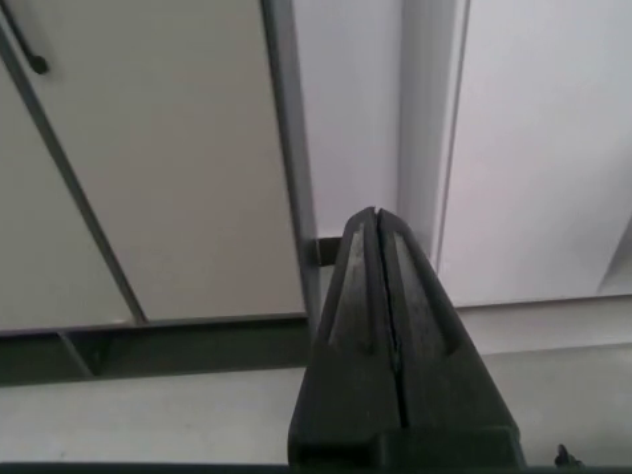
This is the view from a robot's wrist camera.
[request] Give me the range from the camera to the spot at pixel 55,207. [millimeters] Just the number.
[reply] 565
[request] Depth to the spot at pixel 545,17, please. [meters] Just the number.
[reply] 0.423
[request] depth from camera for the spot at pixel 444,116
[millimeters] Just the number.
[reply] 497
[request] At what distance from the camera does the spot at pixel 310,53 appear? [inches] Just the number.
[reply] 28.8
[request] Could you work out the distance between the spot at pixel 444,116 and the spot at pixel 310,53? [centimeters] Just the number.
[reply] 32.8
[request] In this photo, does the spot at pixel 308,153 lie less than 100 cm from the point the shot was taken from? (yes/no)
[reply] yes
